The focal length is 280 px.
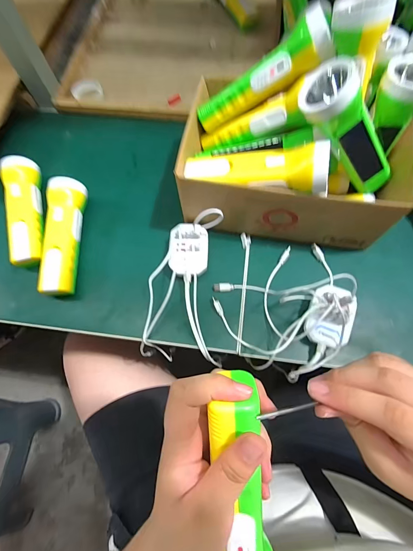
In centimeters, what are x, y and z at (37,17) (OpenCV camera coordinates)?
(-33.8, -51.6, 56.6)

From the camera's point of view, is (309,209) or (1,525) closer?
(309,209)

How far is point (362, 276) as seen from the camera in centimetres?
38.9

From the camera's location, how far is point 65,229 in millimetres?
402

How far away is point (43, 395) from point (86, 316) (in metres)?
0.976

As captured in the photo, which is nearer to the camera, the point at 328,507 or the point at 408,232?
the point at 328,507

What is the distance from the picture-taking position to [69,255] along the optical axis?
39.4cm

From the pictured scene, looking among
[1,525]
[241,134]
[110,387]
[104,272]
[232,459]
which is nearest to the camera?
[232,459]

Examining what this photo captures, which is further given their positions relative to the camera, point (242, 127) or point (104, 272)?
point (104, 272)

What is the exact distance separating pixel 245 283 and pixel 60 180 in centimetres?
31.1

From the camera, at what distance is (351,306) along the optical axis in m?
0.349

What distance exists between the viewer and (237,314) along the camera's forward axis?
38.4 centimetres

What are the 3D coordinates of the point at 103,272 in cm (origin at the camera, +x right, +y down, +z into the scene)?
(-15.1, -0.5, 41.4)

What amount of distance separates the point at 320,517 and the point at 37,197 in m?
0.555

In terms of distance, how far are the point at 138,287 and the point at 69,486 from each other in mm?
973

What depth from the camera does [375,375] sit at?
17.6 cm

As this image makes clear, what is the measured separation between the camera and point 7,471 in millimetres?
818

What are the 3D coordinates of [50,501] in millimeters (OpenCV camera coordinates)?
(-515, 748, 939)

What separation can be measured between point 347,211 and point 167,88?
1.380 feet

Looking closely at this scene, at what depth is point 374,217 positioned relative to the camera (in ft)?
1.121

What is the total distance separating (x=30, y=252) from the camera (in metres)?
0.399

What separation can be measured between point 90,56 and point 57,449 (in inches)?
46.28

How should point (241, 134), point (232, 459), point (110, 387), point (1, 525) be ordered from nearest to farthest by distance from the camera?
point (232, 459) → point (241, 134) → point (110, 387) → point (1, 525)
